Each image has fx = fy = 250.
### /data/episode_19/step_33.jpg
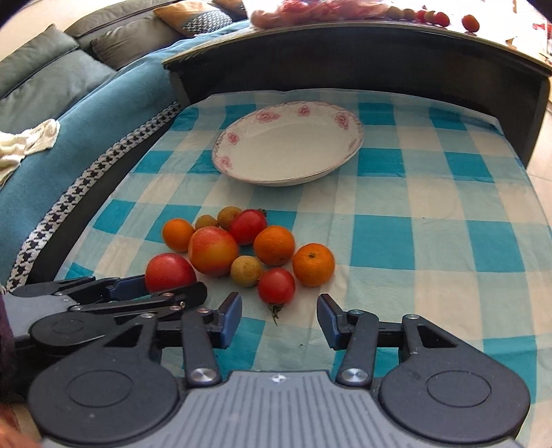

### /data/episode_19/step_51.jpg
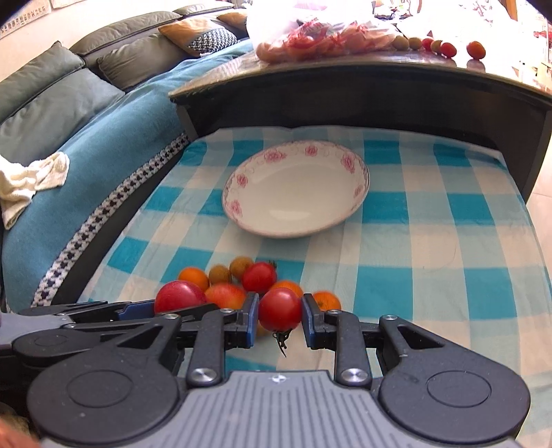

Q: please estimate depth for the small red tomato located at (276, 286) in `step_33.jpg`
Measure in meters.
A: 0.185 m
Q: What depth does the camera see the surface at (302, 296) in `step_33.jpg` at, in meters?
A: 0.198 m
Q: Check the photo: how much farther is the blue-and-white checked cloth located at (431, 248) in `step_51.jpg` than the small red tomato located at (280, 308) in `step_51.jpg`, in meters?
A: 0.108 m
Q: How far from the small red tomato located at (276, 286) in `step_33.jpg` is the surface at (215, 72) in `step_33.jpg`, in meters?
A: 0.377 m
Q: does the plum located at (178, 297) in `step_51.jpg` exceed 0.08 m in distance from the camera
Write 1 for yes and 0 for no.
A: 1
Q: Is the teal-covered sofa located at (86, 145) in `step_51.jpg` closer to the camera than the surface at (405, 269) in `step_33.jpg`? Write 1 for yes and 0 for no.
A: 0
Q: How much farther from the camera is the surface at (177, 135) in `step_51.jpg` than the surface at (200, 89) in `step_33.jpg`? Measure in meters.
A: 0.077 m
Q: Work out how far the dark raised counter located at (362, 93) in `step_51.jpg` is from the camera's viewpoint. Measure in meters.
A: 0.307 m
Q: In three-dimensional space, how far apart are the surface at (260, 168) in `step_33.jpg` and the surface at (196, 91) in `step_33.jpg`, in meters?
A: 0.250 m
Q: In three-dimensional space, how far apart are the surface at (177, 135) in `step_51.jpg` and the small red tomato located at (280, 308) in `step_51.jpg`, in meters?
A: 0.474 m
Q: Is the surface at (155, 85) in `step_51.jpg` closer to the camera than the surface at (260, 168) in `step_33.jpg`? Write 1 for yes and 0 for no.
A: 0
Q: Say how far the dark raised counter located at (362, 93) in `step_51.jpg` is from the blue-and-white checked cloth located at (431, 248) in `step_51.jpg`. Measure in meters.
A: 0.232 m
